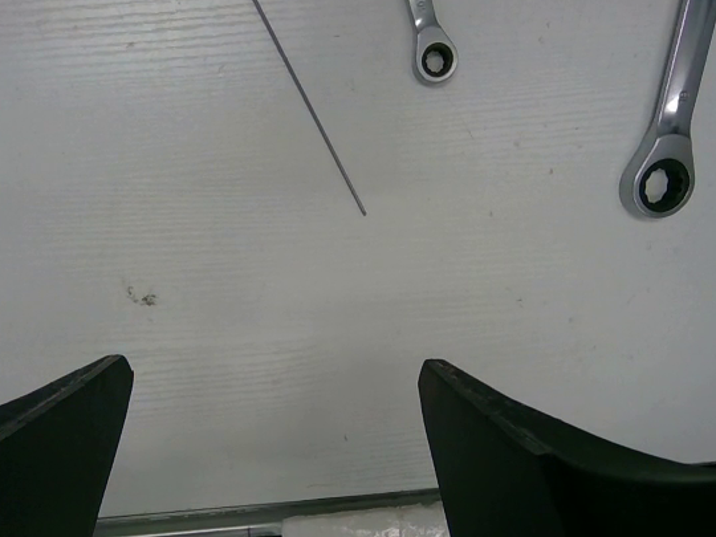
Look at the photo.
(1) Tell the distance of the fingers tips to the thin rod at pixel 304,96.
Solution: Approximately 172 millimetres.
